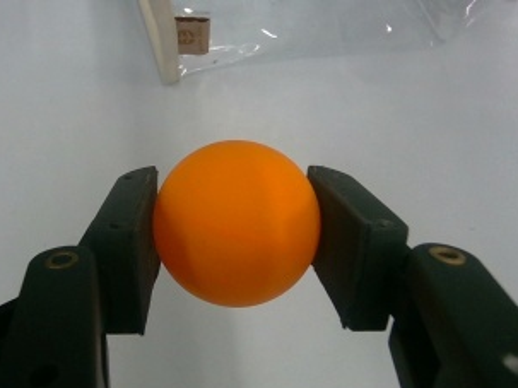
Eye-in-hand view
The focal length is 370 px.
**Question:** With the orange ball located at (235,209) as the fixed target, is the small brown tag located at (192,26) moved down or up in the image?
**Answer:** down

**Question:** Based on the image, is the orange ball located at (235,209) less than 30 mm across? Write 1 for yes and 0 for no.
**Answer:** 0

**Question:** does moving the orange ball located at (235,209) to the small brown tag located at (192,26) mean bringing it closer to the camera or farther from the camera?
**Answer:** farther

